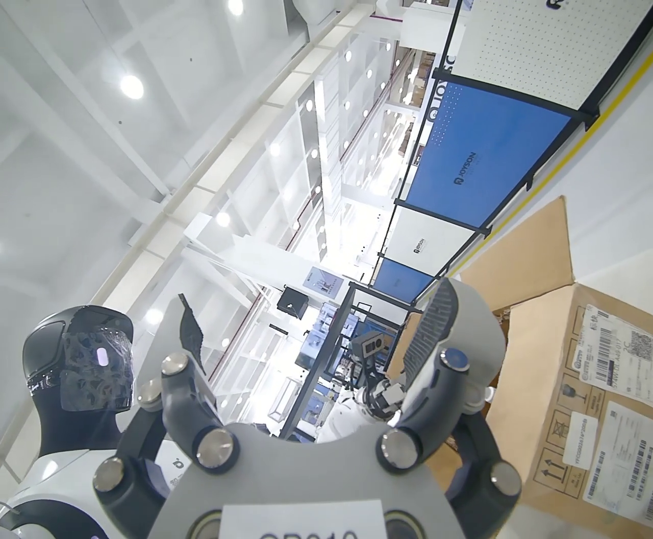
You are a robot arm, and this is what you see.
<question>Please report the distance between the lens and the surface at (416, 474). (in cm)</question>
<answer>5.5 centimeters</answer>
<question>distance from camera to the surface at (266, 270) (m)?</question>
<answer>3.939 meters</answer>
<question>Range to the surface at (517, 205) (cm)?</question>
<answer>229.2 centimeters</answer>
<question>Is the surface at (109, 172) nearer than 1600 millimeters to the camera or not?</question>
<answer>No</answer>
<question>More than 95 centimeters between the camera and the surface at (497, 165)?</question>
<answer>Yes</answer>
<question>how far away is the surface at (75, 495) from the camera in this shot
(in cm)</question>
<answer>28.3 centimeters</answer>
